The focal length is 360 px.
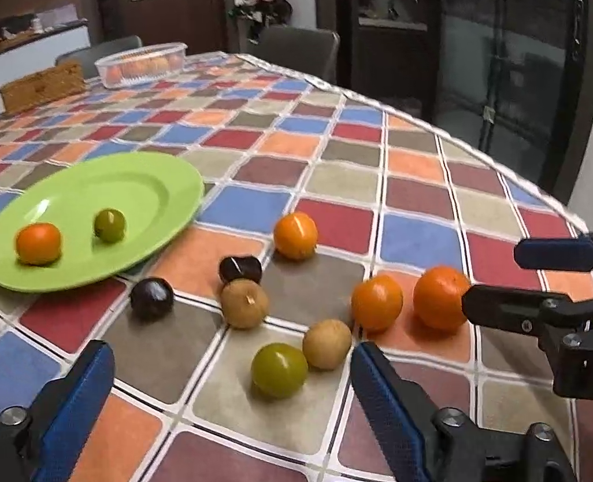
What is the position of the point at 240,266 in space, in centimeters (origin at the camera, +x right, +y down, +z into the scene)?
(-3.4, 1.5, 21.6)

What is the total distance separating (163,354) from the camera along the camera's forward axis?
0.610ft

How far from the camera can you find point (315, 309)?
0.22 metres

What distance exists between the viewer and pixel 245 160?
384 mm

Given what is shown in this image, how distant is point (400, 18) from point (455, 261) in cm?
304.1

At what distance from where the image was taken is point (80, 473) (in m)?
0.12

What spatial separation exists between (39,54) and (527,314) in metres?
2.15

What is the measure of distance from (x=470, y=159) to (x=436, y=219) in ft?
0.56

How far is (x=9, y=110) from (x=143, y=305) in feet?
3.08

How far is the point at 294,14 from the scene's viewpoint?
6.325 ft

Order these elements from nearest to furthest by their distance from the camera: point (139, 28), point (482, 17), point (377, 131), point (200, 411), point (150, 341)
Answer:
point (200, 411)
point (150, 341)
point (377, 131)
point (482, 17)
point (139, 28)

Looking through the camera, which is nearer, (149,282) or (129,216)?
(149,282)

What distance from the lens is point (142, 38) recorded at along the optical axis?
6.432ft

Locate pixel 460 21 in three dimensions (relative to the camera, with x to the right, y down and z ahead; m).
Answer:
(0.697, -0.856, 1.112)

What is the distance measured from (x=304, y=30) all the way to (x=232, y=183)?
0.64 m

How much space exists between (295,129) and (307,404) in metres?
0.38

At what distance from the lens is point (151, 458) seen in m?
0.14

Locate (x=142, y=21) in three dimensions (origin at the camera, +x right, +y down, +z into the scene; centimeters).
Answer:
(-96.0, -150.0, 189.6)

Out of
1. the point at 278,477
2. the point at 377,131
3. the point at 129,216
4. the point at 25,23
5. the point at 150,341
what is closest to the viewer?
the point at 278,477

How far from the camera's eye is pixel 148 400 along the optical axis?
162mm

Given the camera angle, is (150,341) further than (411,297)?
No

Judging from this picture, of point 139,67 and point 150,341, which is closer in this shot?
point 150,341

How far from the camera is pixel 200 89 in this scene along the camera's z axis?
66.7cm
